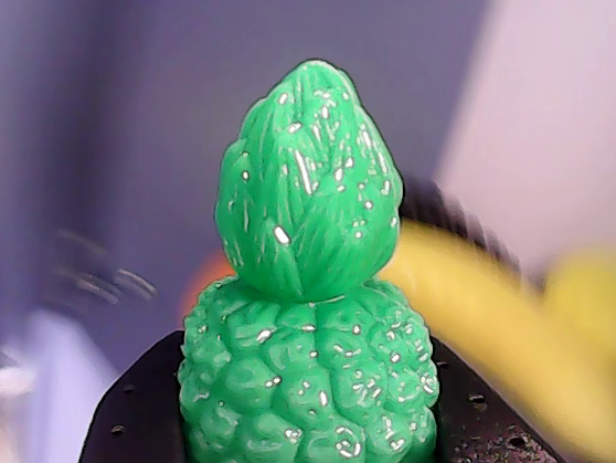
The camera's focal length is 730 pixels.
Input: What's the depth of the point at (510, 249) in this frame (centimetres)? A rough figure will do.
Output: 38 cm
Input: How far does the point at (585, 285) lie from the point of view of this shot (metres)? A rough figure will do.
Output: 0.33 m
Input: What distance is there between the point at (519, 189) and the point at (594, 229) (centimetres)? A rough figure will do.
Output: 4 cm
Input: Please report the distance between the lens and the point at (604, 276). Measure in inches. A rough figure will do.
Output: 13 in
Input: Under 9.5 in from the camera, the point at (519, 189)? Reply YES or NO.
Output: NO
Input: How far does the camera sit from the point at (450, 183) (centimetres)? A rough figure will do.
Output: 37 cm
